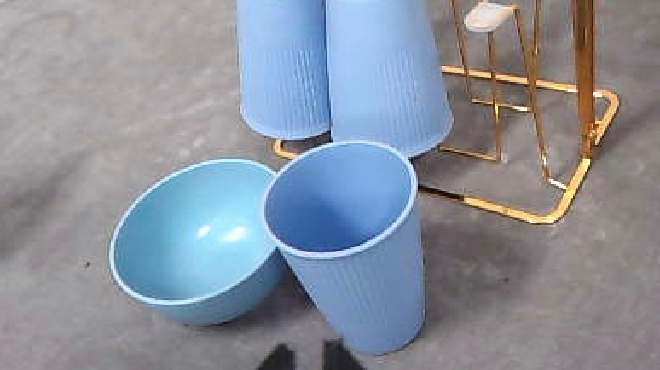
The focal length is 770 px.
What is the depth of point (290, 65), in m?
0.505
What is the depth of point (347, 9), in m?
0.449
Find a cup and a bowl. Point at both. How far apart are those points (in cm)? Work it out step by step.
Cup: at (338, 208), depth ≈ 43.7 cm
Bowl: at (195, 256), depth ≈ 52.4 cm
Difference across the image ≈ 10.0 cm
Depth difference = 52.4 − 43.7 = 8.7 cm
Total distance = √(difference across the image² + depth difference²) = √(10.0² + 8.7²) = 13.3 cm
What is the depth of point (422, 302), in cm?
43.4
